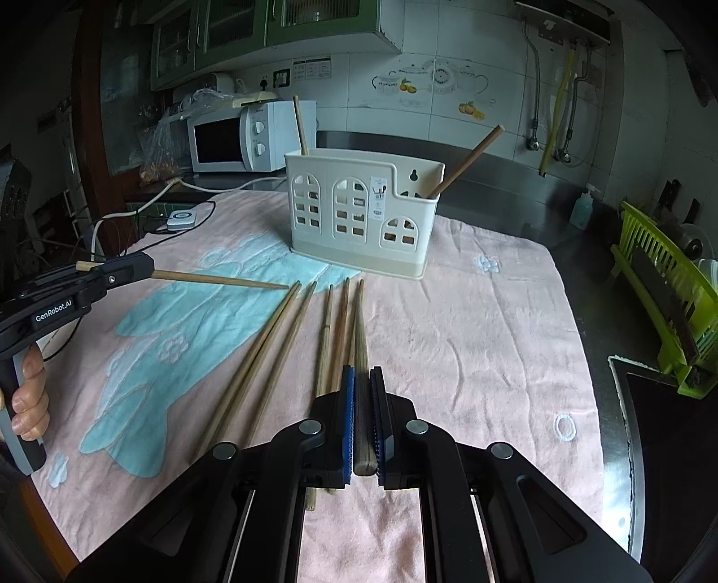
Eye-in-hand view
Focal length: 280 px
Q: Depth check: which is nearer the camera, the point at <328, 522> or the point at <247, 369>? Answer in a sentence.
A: Looking at the point at <328, 522> and the point at <247, 369>, the camera sits closer to the point at <328, 522>.
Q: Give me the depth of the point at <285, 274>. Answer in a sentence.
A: From the viewpoint of this photo, the point at <285, 274> is 34.8 cm away.
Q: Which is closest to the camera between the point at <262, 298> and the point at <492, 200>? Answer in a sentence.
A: Measured from the camera, the closer of the point at <262, 298> and the point at <492, 200> is the point at <262, 298>.
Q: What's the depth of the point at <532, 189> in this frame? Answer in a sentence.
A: Measured from the camera, the point at <532, 189> is 82.0 cm away.
